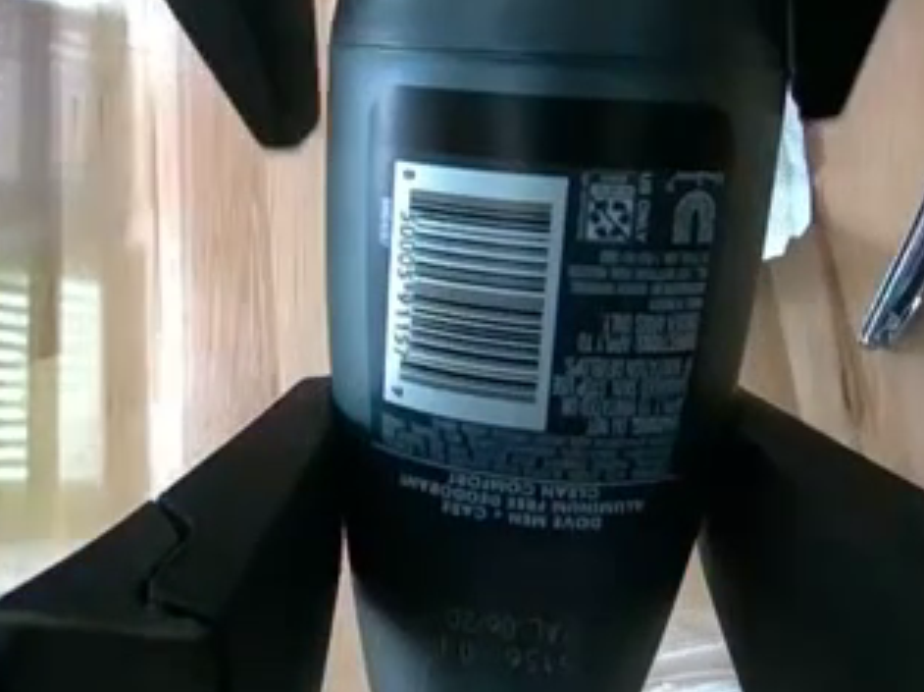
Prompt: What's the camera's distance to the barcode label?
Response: 81 mm.

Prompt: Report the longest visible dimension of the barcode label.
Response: 22 mm.

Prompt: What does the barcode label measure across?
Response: 15 mm.

